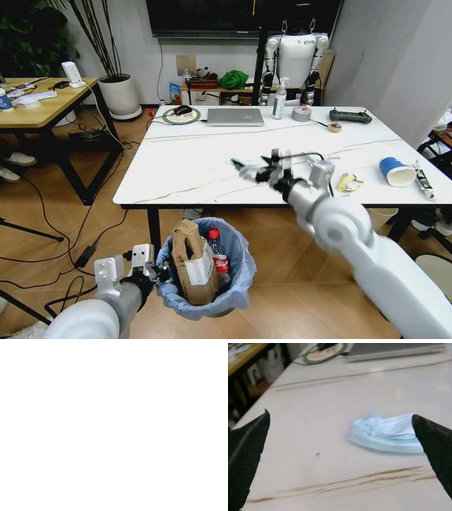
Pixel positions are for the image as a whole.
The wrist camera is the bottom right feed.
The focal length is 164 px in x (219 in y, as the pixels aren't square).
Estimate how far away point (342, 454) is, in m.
0.34
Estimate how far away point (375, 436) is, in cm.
33.3
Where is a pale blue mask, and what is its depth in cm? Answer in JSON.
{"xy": [389, 433], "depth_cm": 33.8}
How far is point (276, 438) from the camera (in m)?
0.44
